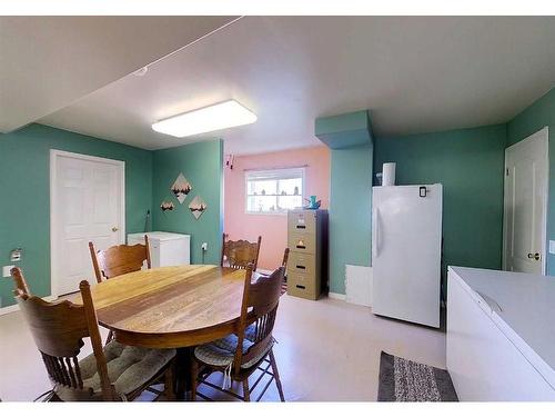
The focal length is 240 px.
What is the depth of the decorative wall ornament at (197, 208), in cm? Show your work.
Opposite edges: (203, 200), (192, 213)
Actual span ≈ 27.2 cm
Span in pixels = √((203 - 192)² + (213 - 200)²) = 17 px
Distance = focal length × actual span / span in pixels = 240 × 27.2 / 17 = 384.0 cm
